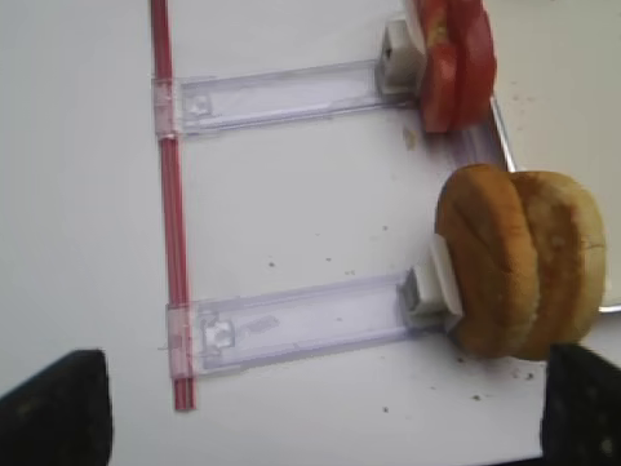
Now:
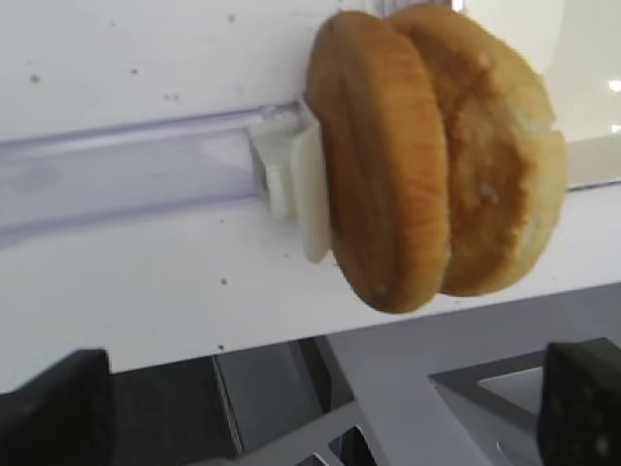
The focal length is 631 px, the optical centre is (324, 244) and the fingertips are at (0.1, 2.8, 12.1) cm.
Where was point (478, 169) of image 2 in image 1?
[547, 231]
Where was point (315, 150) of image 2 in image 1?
[444, 246]
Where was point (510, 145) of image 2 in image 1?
[560, 204]
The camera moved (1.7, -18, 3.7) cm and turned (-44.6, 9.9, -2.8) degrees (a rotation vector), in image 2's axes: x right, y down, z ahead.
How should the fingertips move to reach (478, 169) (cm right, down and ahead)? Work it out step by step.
Same point in image 1: (547, 231)
Lens distortion: small
Without the rotation = (547, 231) rotated by (44.6, -9.9, 2.8) degrees = (505, -369)
Shift in y = -369 − 169 = -538 px
Pixels from centre = -369 − 244 = -613 px
Depth = (focal length × move down − pixels from centre × move ahead) / shift = (631 × (-18) − (-613) × 3.7) / (-538) = (-11358 − (-2268.1)) / (-538) = -9089.9 / (-538) = 16.9 cm
Right of the camera = (x − centre x) × depth / focal length = (478 − 324) × 16.9 / 631 = 4.1 cm
Down from the camera = (y − centre y) × depth / focal length = (169 − 244) × 16.9 / 631 = -2.0 cm
From the fingertips = (right, down, depth) − fingertips = (4.1, -2.0, 16.9) − (0.1, 2.8, 12.1) = (4.0, -4.8, 4.8) cm
Between the fingers? no
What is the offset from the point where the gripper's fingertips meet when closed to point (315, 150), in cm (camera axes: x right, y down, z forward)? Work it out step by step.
Same point in image 1: (444, 246)
Lens distortion: small
Without the rotation = (444, 246) rotated by (44.6, -9.9, 2.8) degrees = (367, -361)
Shift in y = -361 − 150 = -511 px
Pixels from centre = -361 − 244 = -605 px
Depth = (focal length × move down − pixels from centre × move ahead) / shift = (631 × (-18) − (-605) × 3.7) / (-511) = (-11358 − (-2238.5)) / (-511) = -9119.5 / (-511) = 17.8 cm
Right of the camera = (x − centre x) × depth / focal length = (315 − 324) × 17.8 / 631 = -0.3 cm
Down from the camera = (y − centre y) × depth / focal length = (150 − 244) × 17.8 / 631 = -2.7 cm
From the fingertips = (right, down, depth) − fingertips = (-0.3, -2.7, 17.8) − (0.1, 2.8, 12.1) = (-0.4, -5.5, 5.7) cm
Between the fingers? no
